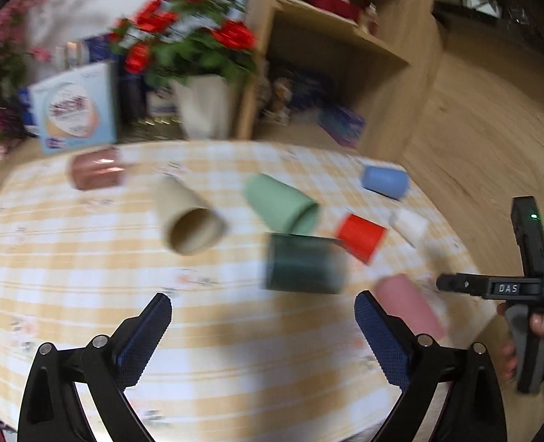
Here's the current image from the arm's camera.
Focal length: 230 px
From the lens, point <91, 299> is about 194 mm away.
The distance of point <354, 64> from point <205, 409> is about 983 mm.
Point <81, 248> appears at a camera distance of 234 mm.
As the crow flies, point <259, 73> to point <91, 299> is 494 mm.
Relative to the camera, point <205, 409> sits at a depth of 152 mm.
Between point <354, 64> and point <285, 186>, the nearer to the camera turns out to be point <285, 186>.
